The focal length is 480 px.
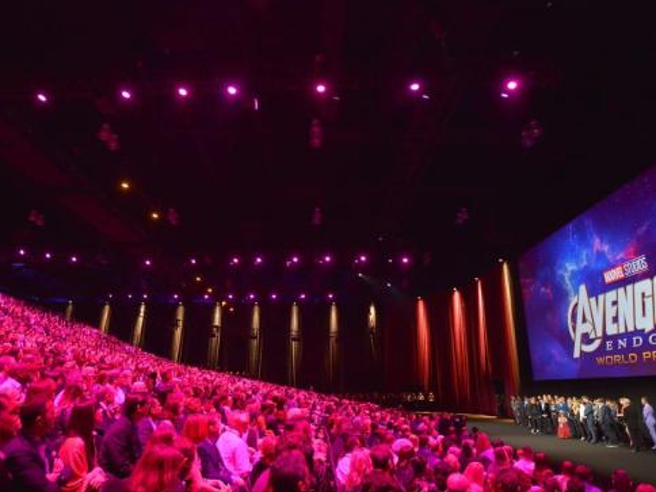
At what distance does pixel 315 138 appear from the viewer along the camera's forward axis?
9.93 metres

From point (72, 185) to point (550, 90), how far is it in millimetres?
12597

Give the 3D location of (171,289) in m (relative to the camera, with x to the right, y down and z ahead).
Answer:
(-9.14, 2.53, 27.46)

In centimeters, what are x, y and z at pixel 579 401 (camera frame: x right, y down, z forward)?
(637, 397, 1249)

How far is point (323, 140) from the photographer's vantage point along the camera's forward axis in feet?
36.3

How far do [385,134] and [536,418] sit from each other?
29.7ft

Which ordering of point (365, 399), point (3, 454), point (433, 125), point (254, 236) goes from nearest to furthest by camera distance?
point (3, 454) → point (433, 125) → point (254, 236) → point (365, 399)

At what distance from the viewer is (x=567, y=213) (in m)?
12.2

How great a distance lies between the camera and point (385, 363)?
27273mm

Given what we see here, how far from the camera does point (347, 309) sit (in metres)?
29.4

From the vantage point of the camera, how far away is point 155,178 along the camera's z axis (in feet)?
46.0

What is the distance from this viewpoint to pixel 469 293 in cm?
1947

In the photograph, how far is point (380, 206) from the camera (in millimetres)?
14623

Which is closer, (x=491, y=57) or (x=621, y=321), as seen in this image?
(x=491, y=57)

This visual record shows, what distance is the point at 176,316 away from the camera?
30134 mm

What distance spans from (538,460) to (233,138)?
929 cm

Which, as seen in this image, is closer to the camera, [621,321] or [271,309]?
[621,321]

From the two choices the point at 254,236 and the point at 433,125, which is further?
the point at 254,236

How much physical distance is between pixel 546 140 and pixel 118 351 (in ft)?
56.4

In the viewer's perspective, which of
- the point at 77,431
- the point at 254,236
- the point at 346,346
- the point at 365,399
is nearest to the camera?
the point at 77,431

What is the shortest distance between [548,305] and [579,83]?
6.35 metres

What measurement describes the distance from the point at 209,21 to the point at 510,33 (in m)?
4.91

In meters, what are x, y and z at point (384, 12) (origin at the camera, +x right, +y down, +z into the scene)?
(0.89, -3.75, 7.77)
